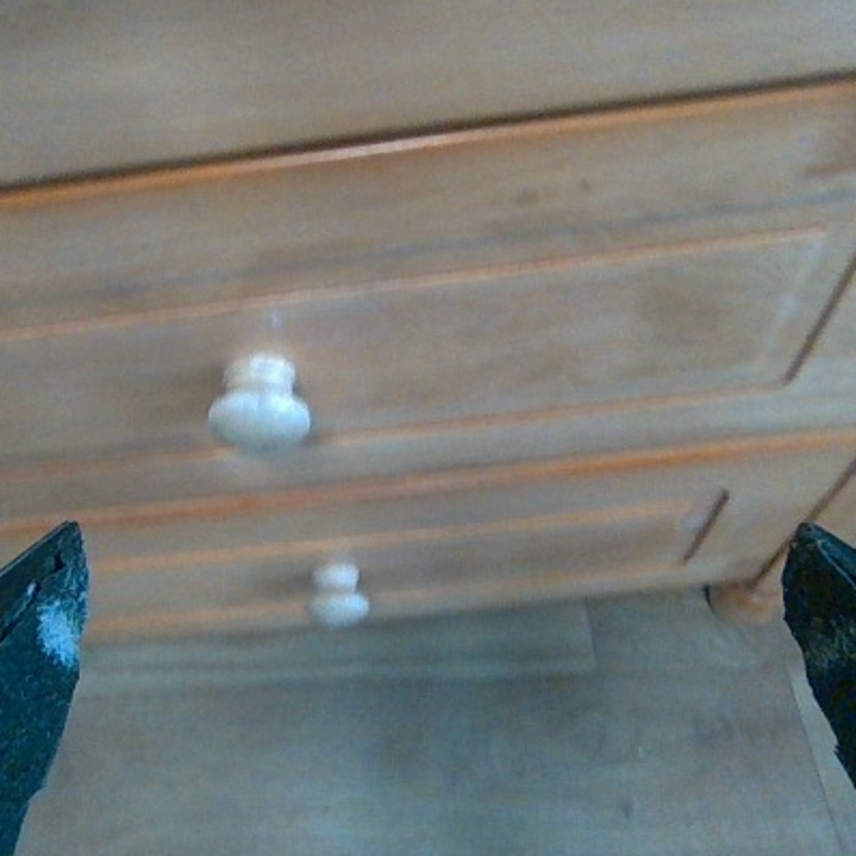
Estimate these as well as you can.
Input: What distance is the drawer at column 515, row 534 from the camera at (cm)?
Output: About 32.1 cm.
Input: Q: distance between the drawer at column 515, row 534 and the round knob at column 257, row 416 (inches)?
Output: About 6.0 in.
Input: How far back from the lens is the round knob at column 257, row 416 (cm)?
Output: About 20.6 cm.
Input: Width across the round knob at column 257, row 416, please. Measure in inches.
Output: About 0.9 in.
